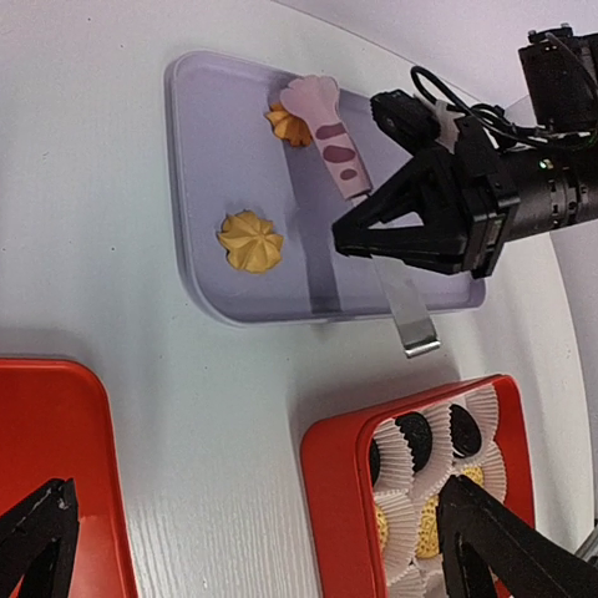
<question>What's the remaining forward stroke to the tray at pixel (229, 165)? Answer in a sentence.</question>
<answer>I'd say 0.238 meters.</answer>
<question>What's the remaining forward stroke to the paper cup at pixel (396, 472)? Answer in a sentence.</question>
<answer>I'd say 0.118 meters.</answer>
<question>Relative to the gripper's current aim, how far over and up or down is the tray at pixel (229, 165)? Tell me briefly.</question>
<answer>Approximately 0.021 meters to the left and 0.044 meters up.</answer>
<question>how much left or right till im lined up with the paper cup at pixel (396, 472)
Answer in a sentence.</question>
<answer>I'd say 0.092 meters to the right.</answer>
